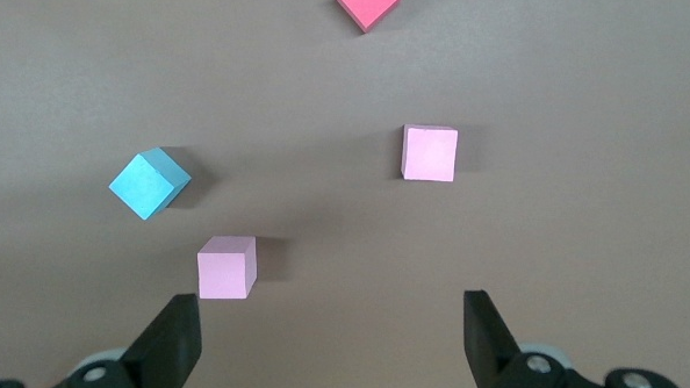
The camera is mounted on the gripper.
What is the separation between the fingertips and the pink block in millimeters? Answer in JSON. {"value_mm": 433}
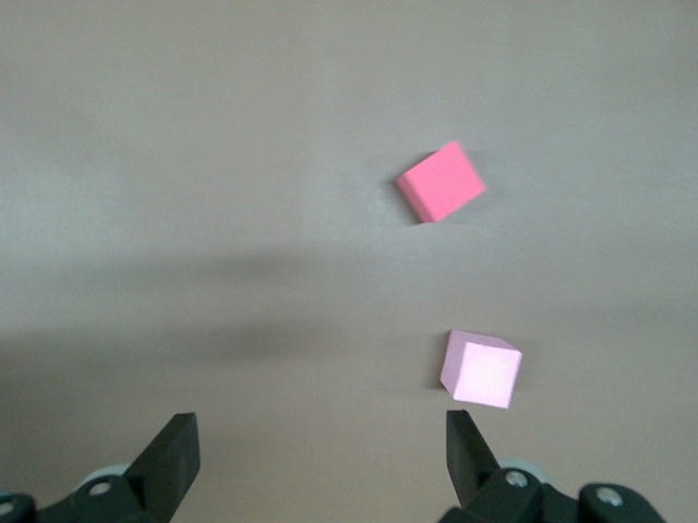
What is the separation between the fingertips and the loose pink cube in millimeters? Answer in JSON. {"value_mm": 312}
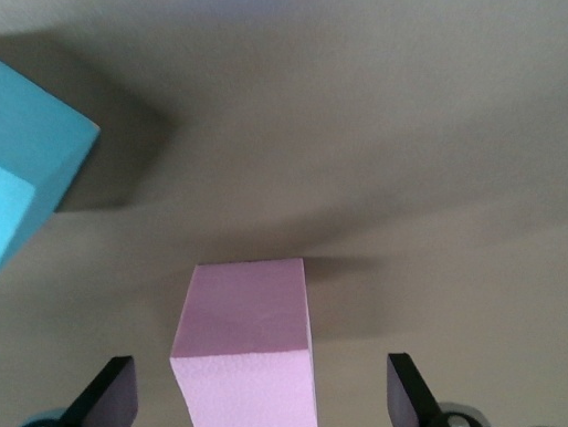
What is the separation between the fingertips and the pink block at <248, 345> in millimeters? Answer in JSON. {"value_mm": 17}
